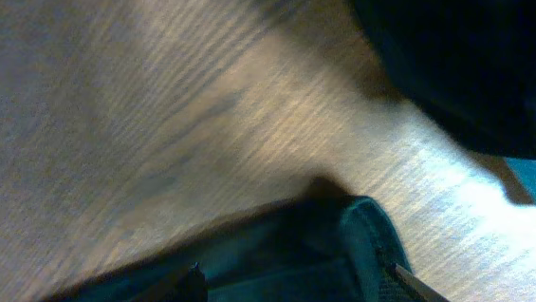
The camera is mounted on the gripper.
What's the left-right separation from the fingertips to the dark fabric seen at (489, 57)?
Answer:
4.1 centimetres to the right
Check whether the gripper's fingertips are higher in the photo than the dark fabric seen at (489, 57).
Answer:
No
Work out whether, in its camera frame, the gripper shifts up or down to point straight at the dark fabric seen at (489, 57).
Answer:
Up
